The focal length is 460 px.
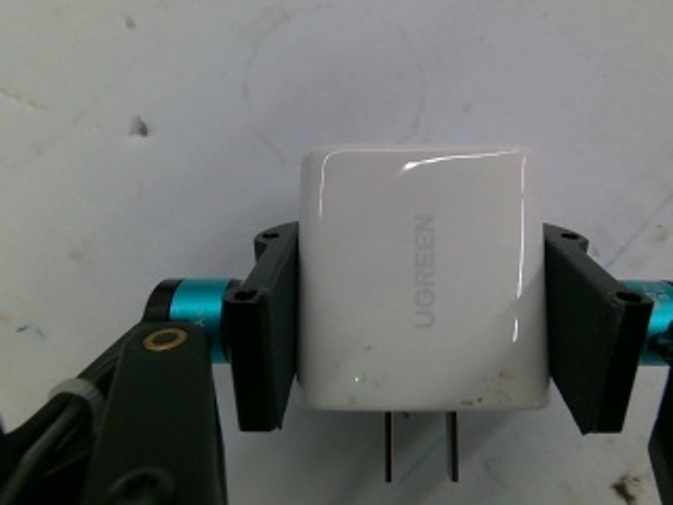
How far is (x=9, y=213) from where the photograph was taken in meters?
0.127

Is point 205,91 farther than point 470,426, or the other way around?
point 205,91

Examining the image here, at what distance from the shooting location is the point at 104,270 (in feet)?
0.404

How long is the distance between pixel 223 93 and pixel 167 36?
0.024m

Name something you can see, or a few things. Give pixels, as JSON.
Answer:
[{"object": "white UGREEN wall charger", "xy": [419, 198]}]

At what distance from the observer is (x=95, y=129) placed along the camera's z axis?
5.13 inches

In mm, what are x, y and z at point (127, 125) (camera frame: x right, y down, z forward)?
(-57, -35, 130)

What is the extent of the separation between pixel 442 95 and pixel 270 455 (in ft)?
0.344

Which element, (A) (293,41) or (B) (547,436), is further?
(A) (293,41)

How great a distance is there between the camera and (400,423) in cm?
11.1

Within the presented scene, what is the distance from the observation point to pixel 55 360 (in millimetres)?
120

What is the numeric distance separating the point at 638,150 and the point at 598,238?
0.094ft

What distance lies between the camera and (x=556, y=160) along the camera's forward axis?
121mm

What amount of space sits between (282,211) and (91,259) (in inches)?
2.01

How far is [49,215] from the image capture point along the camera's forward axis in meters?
0.127

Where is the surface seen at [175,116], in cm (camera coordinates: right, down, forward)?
(-4.4, -3.7, 13.0)

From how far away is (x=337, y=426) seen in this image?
11.3 cm
